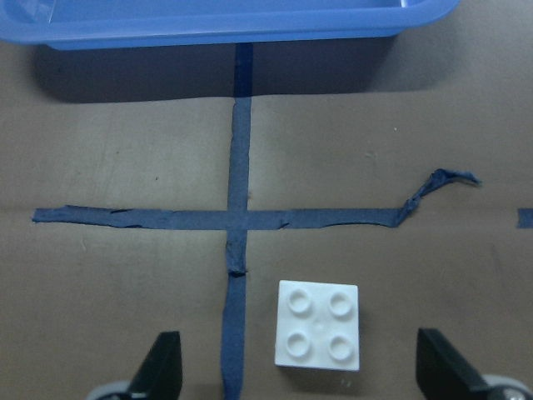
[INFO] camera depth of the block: 151 mm
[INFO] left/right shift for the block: 7 mm to the right
